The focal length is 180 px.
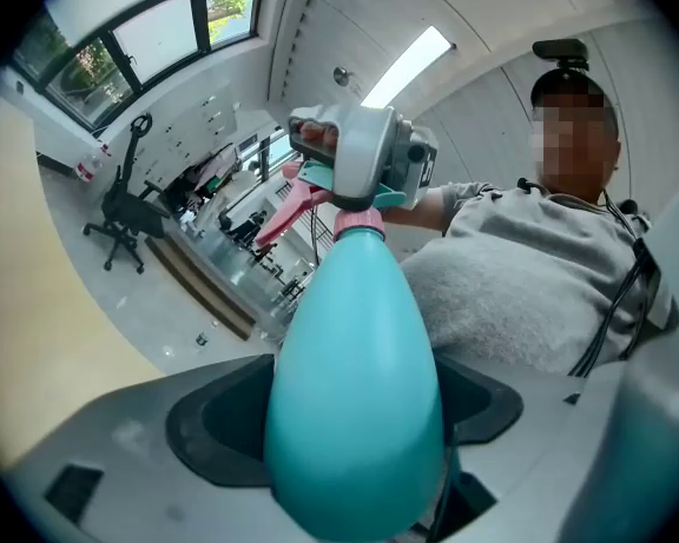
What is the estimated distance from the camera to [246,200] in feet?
22.62

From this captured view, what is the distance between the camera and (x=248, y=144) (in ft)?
10.69

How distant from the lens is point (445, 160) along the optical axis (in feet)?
5.09

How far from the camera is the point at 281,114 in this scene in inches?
100.68

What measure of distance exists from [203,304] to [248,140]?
3.50 metres

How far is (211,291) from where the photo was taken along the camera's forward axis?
7.066ft

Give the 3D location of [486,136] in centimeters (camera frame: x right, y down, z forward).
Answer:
(128.0, -121.0, 103.9)

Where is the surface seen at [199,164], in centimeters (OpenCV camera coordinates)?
(-243.8, -183.7, 236.8)

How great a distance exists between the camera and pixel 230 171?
9.624 ft

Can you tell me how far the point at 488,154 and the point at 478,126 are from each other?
28.2 centimetres

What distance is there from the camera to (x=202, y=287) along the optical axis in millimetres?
2012

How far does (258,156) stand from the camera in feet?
15.58

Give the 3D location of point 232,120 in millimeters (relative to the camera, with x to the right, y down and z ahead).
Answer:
(-1482, -2042, 1789)

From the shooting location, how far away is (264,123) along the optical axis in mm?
3002
